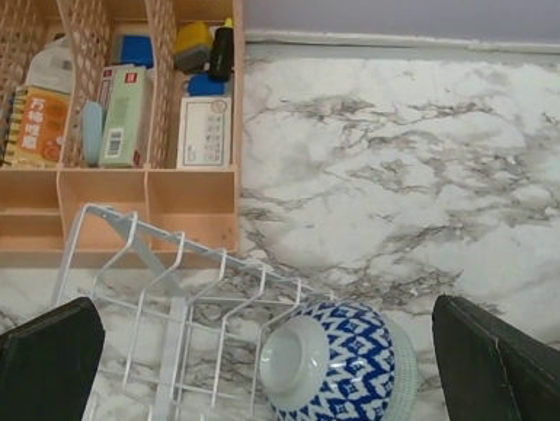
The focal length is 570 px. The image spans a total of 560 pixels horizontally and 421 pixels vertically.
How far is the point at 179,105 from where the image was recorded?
0.660 metres

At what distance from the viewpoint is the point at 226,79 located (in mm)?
651

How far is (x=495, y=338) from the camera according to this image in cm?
10.5

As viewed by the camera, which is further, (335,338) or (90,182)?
(90,182)

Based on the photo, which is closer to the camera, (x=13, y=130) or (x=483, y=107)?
(x=13, y=130)

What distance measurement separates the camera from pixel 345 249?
59.5 centimetres

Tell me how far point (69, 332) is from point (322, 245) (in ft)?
1.564

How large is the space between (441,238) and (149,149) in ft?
1.030

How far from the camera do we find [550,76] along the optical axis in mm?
708

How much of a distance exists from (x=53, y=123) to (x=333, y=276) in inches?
13.23

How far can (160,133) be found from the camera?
0.606 meters

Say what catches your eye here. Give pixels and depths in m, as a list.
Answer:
- rack (173, 362): 0.536 m

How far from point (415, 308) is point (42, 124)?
1.406ft

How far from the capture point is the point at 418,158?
0.648 meters

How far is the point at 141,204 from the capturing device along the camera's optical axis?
578 millimetres

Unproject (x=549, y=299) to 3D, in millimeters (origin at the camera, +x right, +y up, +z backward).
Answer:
(277, -91, -574)

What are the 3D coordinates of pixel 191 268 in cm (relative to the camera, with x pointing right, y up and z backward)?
(-9.0, -5.9, -58.0)
